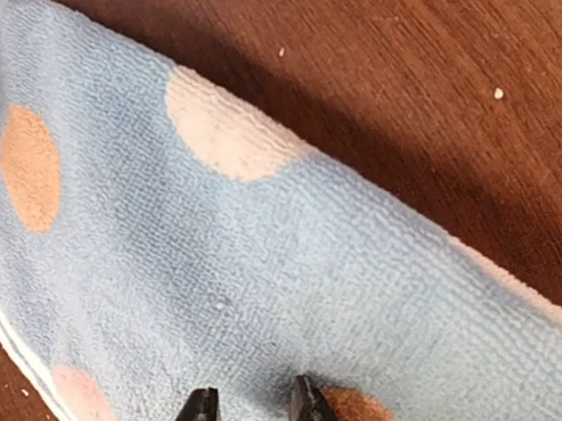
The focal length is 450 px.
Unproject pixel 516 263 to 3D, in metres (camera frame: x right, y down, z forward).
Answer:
(0.050, 0.012, 0.087)

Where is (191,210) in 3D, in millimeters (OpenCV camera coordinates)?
(-22, 0, 110)

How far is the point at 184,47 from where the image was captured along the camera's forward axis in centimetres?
12.0

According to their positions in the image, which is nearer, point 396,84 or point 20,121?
point 396,84

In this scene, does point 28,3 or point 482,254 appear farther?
point 28,3

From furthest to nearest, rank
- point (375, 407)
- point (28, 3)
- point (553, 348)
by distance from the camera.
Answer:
point (28, 3) → point (375, 407) → point (553, 348)

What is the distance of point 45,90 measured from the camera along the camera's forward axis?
0.135 m

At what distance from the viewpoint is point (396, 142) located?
9.6cm

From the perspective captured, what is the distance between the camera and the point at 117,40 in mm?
121

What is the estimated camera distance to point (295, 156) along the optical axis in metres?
0.092

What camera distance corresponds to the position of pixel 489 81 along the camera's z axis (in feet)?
0.281

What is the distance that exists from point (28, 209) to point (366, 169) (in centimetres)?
12.0

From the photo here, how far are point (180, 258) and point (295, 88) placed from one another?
0.169 feet

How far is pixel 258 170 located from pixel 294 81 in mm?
25

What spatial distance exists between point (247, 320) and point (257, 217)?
2.5cm

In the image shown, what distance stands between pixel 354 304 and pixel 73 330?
0.100m

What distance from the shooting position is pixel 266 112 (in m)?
0.110

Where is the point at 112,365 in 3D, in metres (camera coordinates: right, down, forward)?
(-0.052, 0.050, 0.130)

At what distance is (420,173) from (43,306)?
134mm

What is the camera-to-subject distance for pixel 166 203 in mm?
114

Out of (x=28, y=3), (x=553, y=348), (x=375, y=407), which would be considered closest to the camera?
(x=553, y=348)

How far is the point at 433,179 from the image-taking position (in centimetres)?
9.3

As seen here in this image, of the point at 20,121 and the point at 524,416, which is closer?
the point at 524,416
